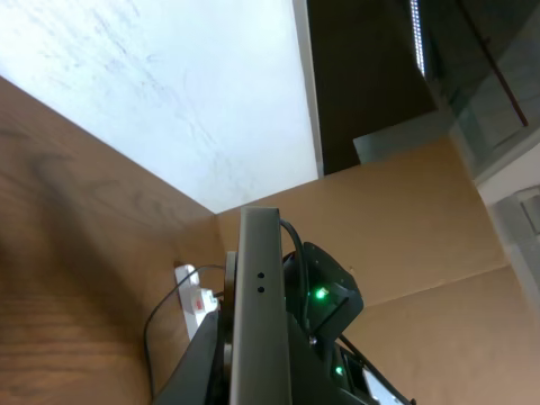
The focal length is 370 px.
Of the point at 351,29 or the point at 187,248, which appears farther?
the point at 351,29

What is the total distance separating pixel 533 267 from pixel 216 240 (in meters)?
3.050

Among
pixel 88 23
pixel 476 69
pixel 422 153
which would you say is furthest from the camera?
pixel 476 69

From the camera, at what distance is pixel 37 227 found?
1.328 ft

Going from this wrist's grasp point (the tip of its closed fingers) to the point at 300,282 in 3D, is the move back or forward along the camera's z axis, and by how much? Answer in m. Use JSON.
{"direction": "forward", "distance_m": 0.181}

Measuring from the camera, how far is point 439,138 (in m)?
1.084

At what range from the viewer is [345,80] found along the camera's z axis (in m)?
1.062

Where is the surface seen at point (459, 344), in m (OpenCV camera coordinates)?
(0.493, 0.371, 0.955)

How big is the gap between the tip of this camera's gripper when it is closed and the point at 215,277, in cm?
94.9

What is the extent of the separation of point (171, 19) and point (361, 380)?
44.0 centimetres

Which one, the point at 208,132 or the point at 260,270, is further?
the point at 208,132

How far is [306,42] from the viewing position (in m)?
0.542

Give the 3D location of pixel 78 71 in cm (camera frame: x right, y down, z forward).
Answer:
(-24.5, -16.7, 45.8)

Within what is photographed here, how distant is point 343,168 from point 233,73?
0.648 m

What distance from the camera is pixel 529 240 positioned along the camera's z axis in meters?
3.041

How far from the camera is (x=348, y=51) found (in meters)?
1.100

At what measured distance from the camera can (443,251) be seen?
1.012m

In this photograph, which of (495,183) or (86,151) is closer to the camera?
(86,151)

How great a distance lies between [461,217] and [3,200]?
1.037 m

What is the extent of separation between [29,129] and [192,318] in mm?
445

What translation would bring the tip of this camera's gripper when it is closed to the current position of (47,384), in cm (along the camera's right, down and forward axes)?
(-21.6, 14.5, 25.6)

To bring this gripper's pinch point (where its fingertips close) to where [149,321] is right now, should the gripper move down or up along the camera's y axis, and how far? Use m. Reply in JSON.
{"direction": "down", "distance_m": 0.157}

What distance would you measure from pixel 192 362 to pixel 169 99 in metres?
0.553

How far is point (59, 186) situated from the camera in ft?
1.531

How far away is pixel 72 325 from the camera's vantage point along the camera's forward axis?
1.343 feet

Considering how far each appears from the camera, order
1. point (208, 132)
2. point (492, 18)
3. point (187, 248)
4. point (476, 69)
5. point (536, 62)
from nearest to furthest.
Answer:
1. point (208, 132)
2. point (187, 248)
3. point (536, 62)
4. point (492, 18)
5. point (476, 69)

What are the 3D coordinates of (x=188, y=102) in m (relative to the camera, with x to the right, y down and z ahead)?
(-0.133, -0.162, 0.591)
